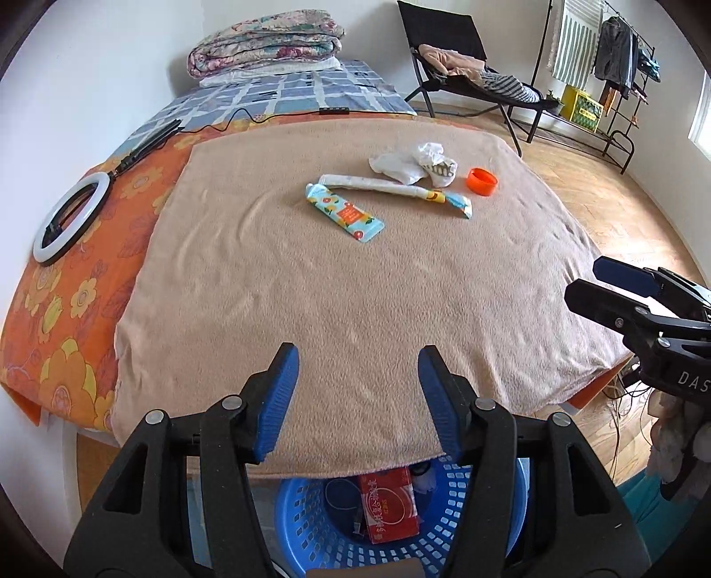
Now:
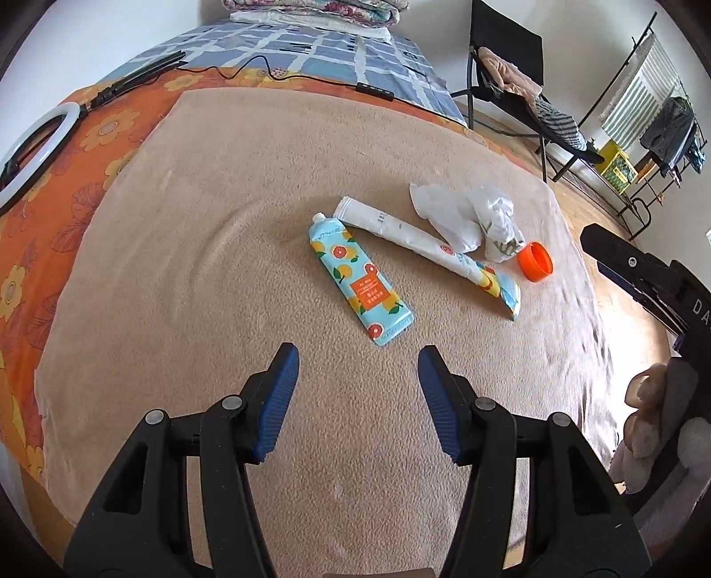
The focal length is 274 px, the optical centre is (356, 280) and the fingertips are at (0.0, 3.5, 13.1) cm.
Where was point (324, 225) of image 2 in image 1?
[313, 188]
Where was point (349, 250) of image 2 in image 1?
[332, 198]
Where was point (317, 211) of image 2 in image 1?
[308, 183]
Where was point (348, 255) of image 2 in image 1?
[332, 201]
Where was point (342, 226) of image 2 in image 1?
[325, 188]
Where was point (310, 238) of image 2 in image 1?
[306, 197]
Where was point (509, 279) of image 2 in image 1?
[456, 194]
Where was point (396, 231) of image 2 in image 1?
[360, 182]
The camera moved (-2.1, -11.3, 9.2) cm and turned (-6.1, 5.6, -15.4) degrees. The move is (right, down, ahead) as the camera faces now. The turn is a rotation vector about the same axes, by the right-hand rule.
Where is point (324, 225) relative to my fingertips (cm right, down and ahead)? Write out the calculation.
In image 1: (313, 188)
Lens distortion: too large to triangulate
Depth ≈ 19.7 cm
Right of the camera = (x − centre x) × depth / focal length = (324 − 356) × 19.7 / 274 = -2.3 cm
Down from the camera = (y − centre y) × depth / focal length = (225 − 280) × 19.7 / 274 = -4.0 cm
From the fingertips = (right, down, depth) − fingertips = (-2.3, -4.0, 19.7) − (0.0, 3.5, 13.1) = (-2.3, -7.5, 6.6) cm
Between the fingers? no
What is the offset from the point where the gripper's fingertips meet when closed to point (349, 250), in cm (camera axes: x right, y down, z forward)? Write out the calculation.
In image 1: (332, 198)
Lens distortion: small
With the camera's turn undone = (332, 198) rotated by (6.1, -5.6, 15.4) degrees = (331, 157)
Disparity in y = 157 − 250 = -93 px
Pixels from centre = 157 − 280 = -123 px
Depth = (focal length × move down − pixels from centre × move ahead) / disparity = (274 × (-11.3) − (-123) × 9.2) / (-93) = (-3096.2 − (-1131.6)) / (-93) = -1964.6 / (-93) = 21.1 cm
Right of the camera = (x − centre x) × depth / focal length = (349 − 356) × 21.1 / 274 = -0.5 cm
Down from the camera = (y − centre y) × depth / focal length = (250 − 280) × 21.1 / 274 = -2.3 cm
From the fingertips = (right, down, depth) − fingertips = (-0.5, -2.3, 21.1) − (0.0, 3.5, 13.1) = (-0.5, -5.8, 8.0) cm
Between the fingers? no
